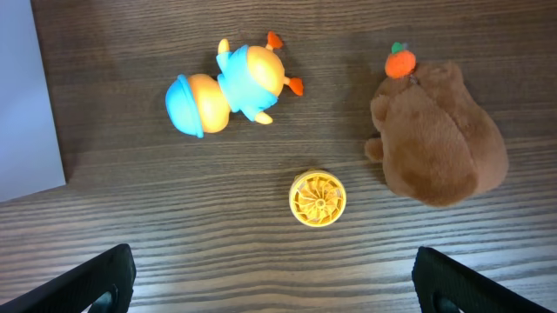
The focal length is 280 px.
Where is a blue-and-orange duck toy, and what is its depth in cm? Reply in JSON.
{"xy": [202, 99], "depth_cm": 22.4}
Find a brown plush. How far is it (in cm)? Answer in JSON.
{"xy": [439, 150], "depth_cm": 18.9}
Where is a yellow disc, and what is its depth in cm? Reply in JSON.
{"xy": [318, 192], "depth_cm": 25.1}
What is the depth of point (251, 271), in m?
0.283
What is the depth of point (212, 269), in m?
0.283
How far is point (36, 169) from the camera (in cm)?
26.4
